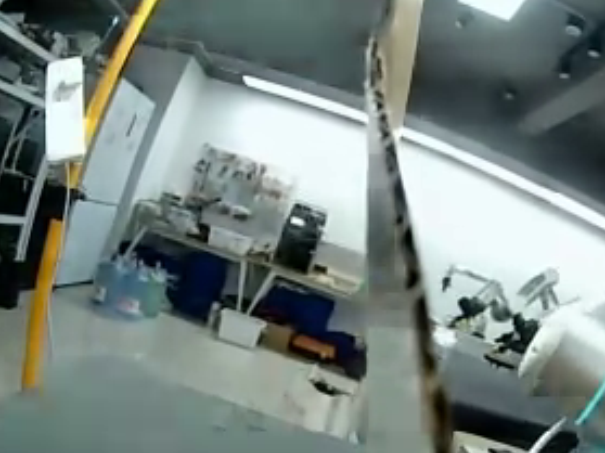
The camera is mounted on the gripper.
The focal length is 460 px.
Question: For this image, determine the depth of the spot at (x=471, y=410).
Answer: Roughly 4.0 feet.

Question: Depth of the spot at (x=94, y=321) from the viewer?
Answer: Close to 10.5 feet.

Question: Out of the spot at (x=40, y=87) and the spot at (x=98, y=163), which one is the farther away?
Answer: The spot at (x=98, y=163) is further away.

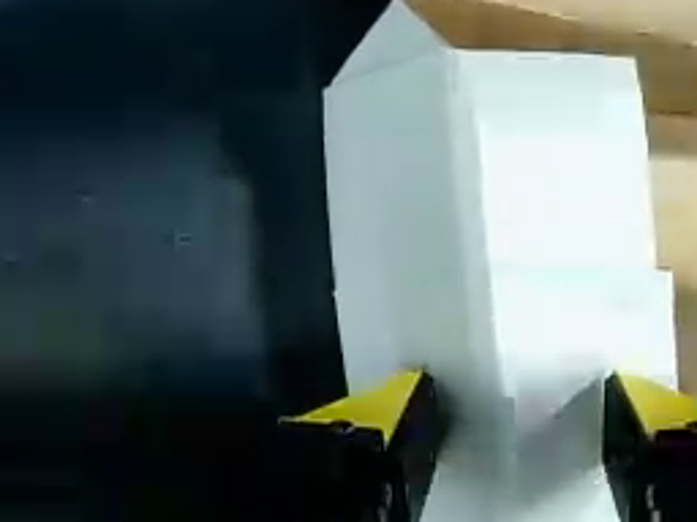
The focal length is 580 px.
Question: For this image, determine the depth of the spot at (x=385, y=392).
Answer: Roughly 0.3 feet.

Question: Depth of the spot at (x=349, y=265) from the viewer?
Answer: Close to 0.4 feet.

Question: Out of the spot at (x=292, y=354) and the spot at (x=635, y=387), which one is the farther away?
Answer: The spot at (x=292, y=354) is further away.

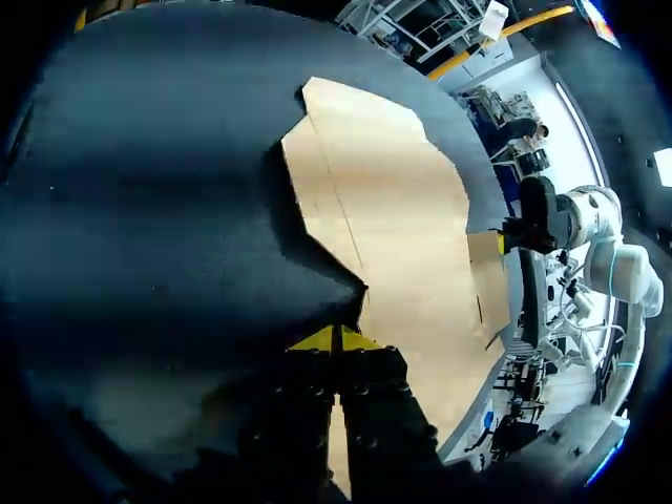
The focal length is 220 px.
Question: For this image, determine the depth of the spot at (x=227, y=77).
Answer: Roughly 0.4 feet.

Question: Depth of the spot at (x=371, y=158) from the viewer?
Answer: Close to 0.6 feet.

Question: Out of the spot at (x=184, y=280) and the spot at (x=337, y=122), which one is the farther away?
Answer: The spot at (x=337, y=122) is further away.

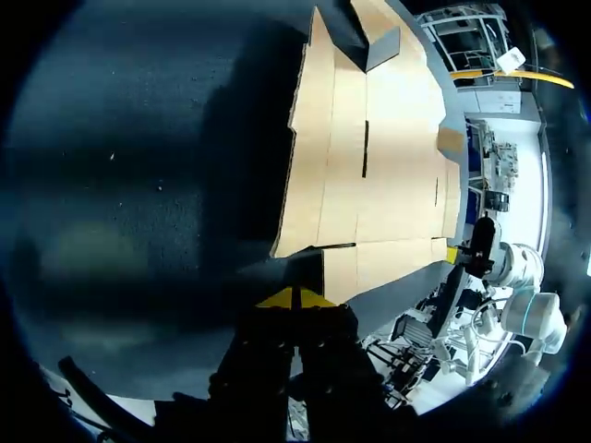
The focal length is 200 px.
Question: For this image, determine the depth of the spot at (x=428, y=95).
Answer: Roughly 0.7 feet.

Question: Depth of the spot at (x=169, y=297) from the viewer?
Answer: Close to 0.2 feet.

Question: Out of the spot at (x=459, y=153) and the spot at (x=189, y=277), which one is the farther away?
Answer: The spot at (x=459, y=153) is further away.

